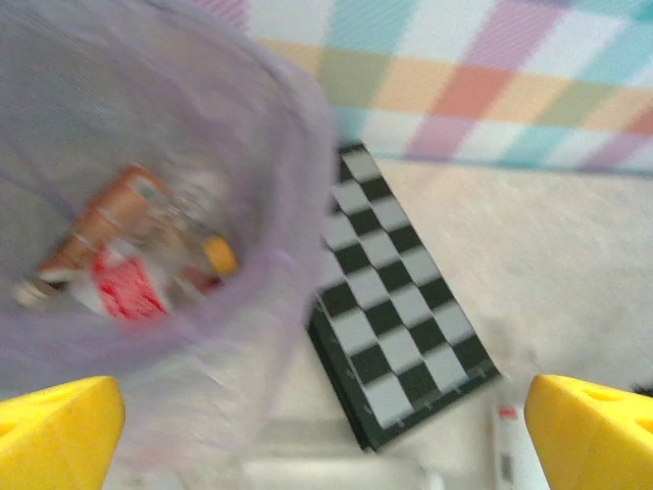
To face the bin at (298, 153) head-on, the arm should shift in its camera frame up.
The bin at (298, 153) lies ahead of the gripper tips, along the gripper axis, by 6.4 inches.
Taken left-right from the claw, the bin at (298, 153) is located 0.5 inches left.
